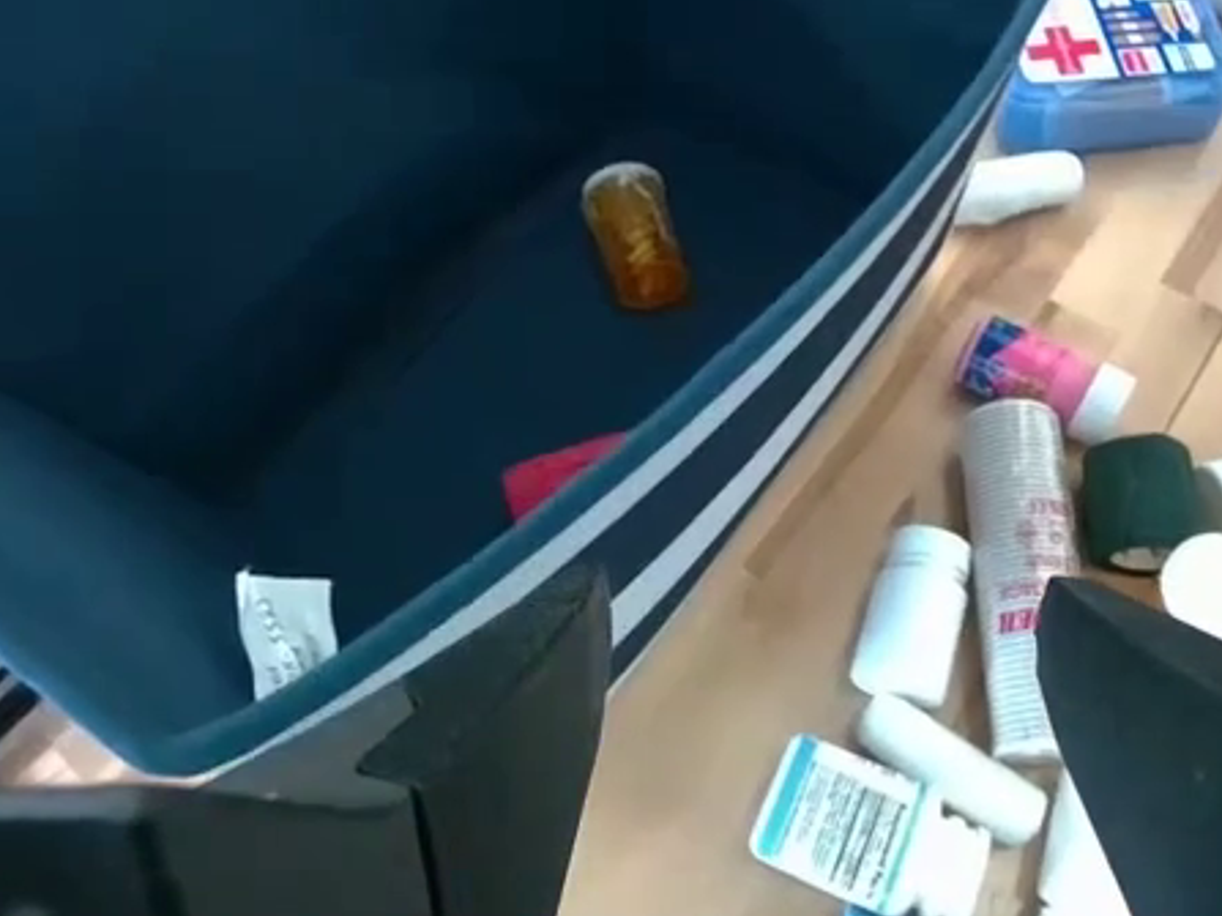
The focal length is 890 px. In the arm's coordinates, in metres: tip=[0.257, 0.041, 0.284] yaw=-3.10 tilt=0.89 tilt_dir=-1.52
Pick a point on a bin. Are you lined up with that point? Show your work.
Bin: pixel (274, 310)
Where the gripper would land if lowered vertically: (787, 857)
Error right in the image ≈ -0.231 m
Error up in the image ≈ 0.224 m
Image right, in the arm's axes = (cos(yaw), sin(yaw)) = (cos(-3.10), sin(-3.10)) = (-0.999, -0.042)
Image up, in the arm's axes = (-sin(yaw), cos(yaw)) = (0.042, -0.999)
Move = error right · image right + error up · image up = -0.231 · (-0.999, -0.042) + 0.224 · (0.042, -0.999) = (0.240, -0.214) m
New position = tip + move = (0.257, 0.041) + (0.240, -0.214) = (0.497, -0.173) m
Length of the move = √(0.240² + (-0.214)²) = 0.322 m
Lined up (within 0.02 m)? 0.322 ≥ 0.02, so no
